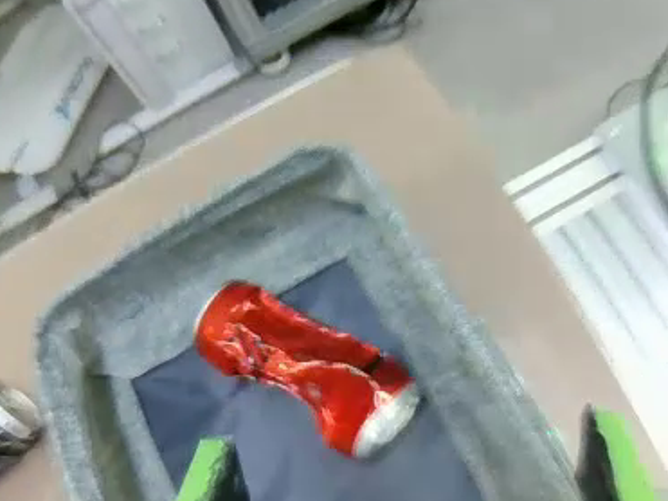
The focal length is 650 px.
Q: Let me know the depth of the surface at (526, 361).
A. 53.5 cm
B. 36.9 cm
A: B
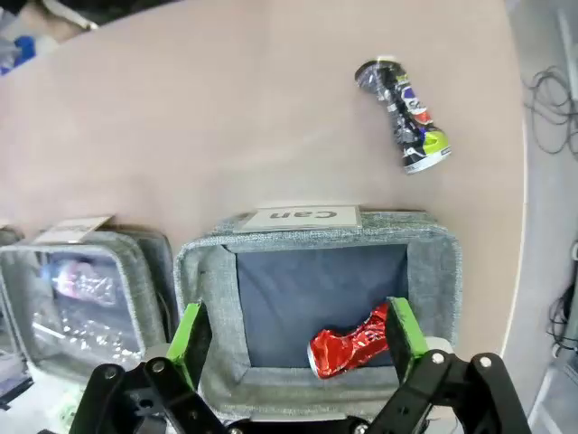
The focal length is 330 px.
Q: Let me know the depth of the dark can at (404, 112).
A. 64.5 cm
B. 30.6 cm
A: B
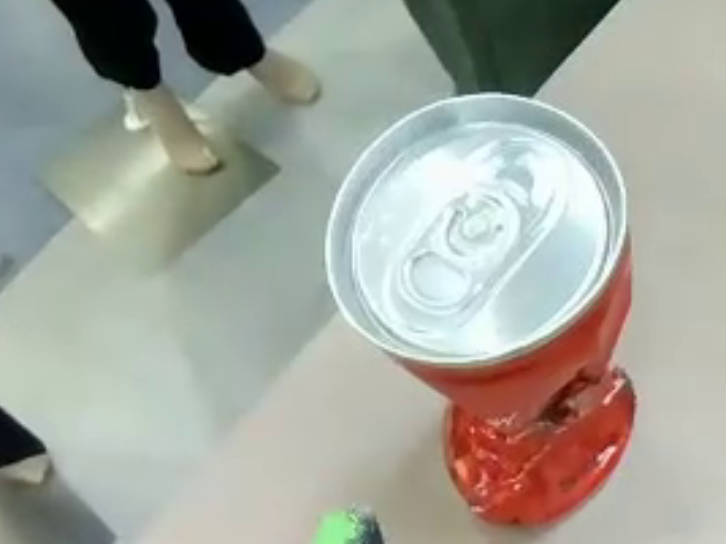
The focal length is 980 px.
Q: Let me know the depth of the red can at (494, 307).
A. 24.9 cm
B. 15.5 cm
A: B
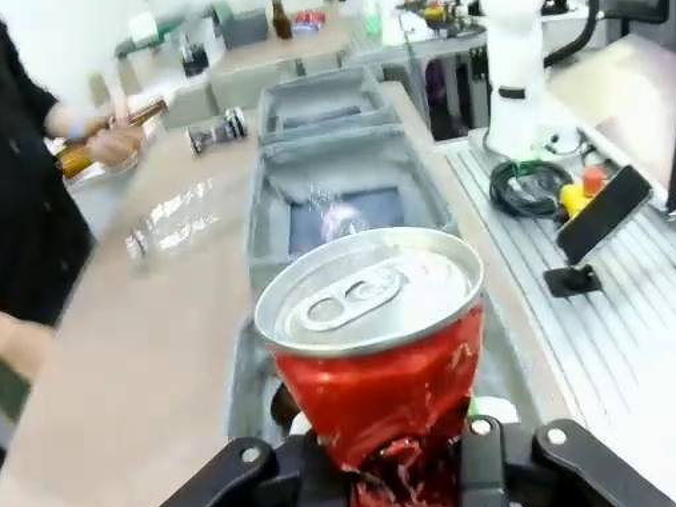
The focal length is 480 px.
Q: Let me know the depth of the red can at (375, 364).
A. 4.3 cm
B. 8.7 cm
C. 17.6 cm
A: B
